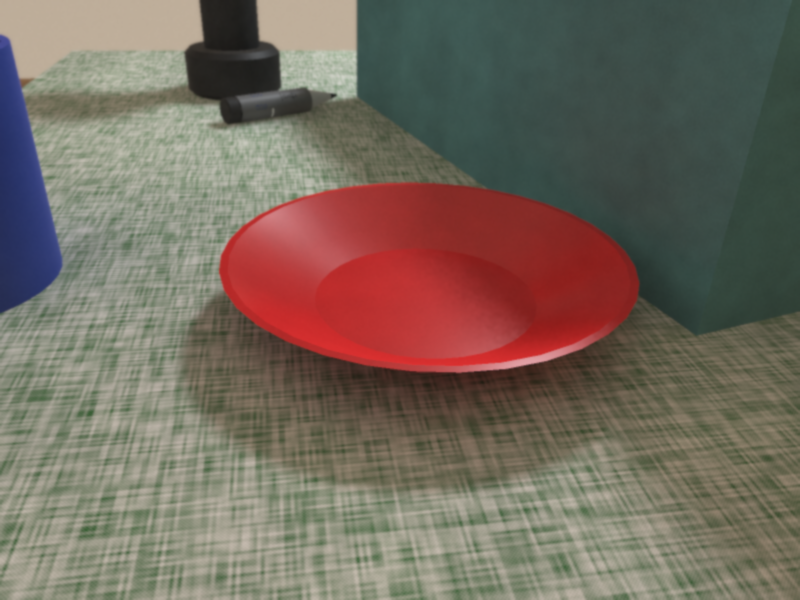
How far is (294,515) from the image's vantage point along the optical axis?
174 millimetres

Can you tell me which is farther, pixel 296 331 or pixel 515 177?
pixel 515 177

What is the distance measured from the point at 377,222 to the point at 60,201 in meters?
0.167

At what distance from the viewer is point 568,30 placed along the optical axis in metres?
0.293

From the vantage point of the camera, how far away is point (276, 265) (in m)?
0.265

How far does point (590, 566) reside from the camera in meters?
0.162

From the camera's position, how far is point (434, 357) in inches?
9.02

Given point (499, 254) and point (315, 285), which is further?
point (499, 254)

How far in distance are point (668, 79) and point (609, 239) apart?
62 millimetres

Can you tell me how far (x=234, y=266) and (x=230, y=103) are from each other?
0.845 ft

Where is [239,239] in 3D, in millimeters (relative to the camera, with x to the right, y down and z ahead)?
(-61, -23, 263)

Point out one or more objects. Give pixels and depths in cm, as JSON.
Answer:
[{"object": "marker", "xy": [271, 104], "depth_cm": 48.2}]

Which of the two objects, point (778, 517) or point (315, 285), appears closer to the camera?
point (778, 517)

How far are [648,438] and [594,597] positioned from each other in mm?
62

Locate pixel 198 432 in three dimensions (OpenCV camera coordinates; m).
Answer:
(-0.058, 0.038, 0.200)

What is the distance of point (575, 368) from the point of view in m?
0.233

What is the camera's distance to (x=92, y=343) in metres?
0.238

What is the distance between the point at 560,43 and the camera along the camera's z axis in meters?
0.299
